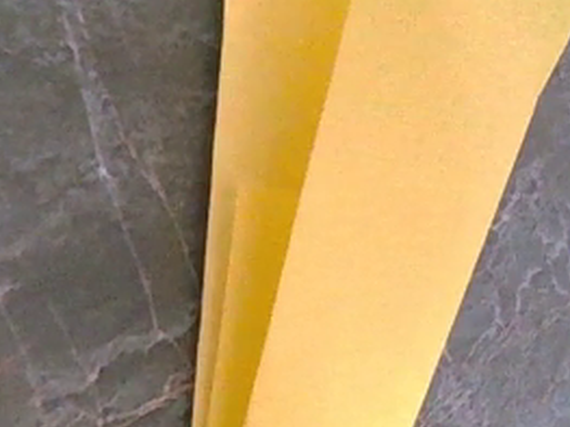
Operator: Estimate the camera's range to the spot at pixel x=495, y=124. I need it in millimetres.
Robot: 126 mm.
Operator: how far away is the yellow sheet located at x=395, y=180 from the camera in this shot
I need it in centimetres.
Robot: 11 cm.
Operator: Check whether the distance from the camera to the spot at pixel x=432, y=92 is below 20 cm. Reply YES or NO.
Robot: YES.
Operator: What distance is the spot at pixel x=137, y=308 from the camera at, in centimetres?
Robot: 9 cm.
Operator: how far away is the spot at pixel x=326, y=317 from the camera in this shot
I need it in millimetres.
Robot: 104 mm.
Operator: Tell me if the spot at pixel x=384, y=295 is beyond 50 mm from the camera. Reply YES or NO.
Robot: YES.
